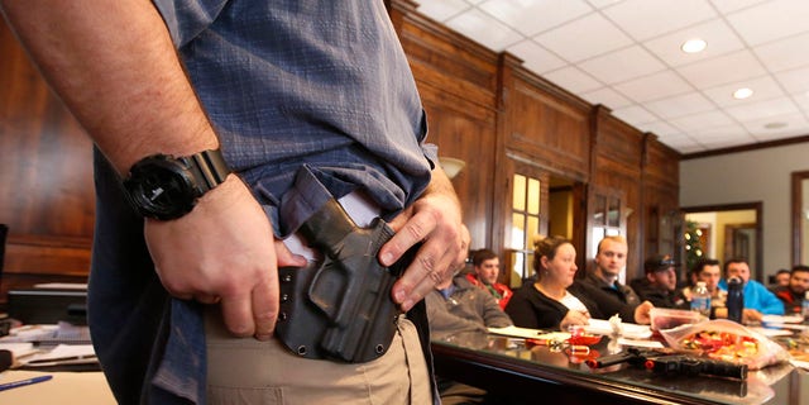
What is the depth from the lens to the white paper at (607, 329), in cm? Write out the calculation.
Opposite edges: (586, 326), (652, 334)
Physical size across the view ≈ 27.2 cm
Size in pixels = √((652 - 586)² + (334 - 326)²) = 66 px
Focal length ≈ 490 px
Distance from the camera = focal length · physical size / size in pixels = 490 · 27.2 / 66 = 201.9 cm
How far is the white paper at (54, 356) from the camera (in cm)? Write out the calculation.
Opposite edges: (20, 363), (97, 357)
Physical size across the view ≈ 17.2 cm
Size in pixels = √((97 - 20)² + (363 - 357)²) = 77 px
Distance from the camera = focal length · physical size / size in pixels = 490 · 17.2 / 77 = 109.5 cm
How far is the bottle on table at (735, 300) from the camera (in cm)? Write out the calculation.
Opposite edges: (735, 277), (735, 321)
Physical size across the view ≈ 24.2 cm
Size in pixels = 321 - 277 = 44 px
Distance from the camera = focal length · physical size / size in pixels = 490 · 24.2 / 44 = 269.5 cm
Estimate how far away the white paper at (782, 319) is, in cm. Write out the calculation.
Opposite edges: (761, 318), (803, 320)
Physical size across the view ≈ 27.9 cm
Size in pixels = √((803 - 761)² + (320 - 318)²) = 42 px
Distance from the camera = focal length · physical size / size in pixels = 490 · 27.9 / 42 = 325.5 cm
